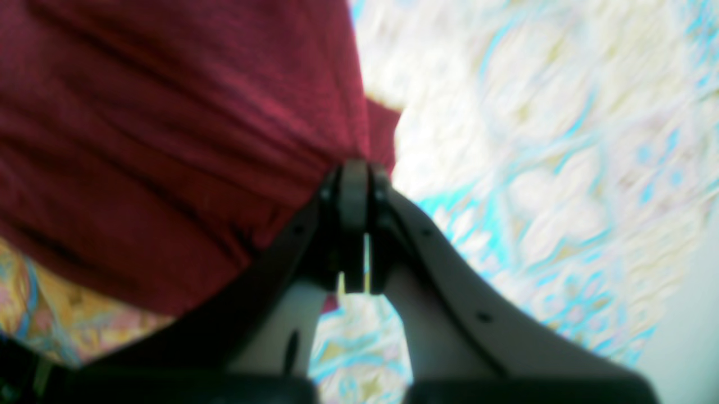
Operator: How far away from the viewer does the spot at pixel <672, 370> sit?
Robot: It's 26.5 centimetres away.
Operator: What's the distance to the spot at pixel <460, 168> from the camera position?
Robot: Around 19.6 centimetres.
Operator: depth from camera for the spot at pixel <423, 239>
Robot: It's about 7.8 centimetres away.
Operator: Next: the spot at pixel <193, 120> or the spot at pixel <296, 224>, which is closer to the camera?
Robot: Should be the spot at pixel <296, 224>.
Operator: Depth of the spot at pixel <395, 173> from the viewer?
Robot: That's 18.8 centimetres.
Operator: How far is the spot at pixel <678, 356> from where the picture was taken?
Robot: Close to 26.3 centimetres.
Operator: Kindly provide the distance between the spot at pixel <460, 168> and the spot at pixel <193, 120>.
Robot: approx 15.5 centimetres
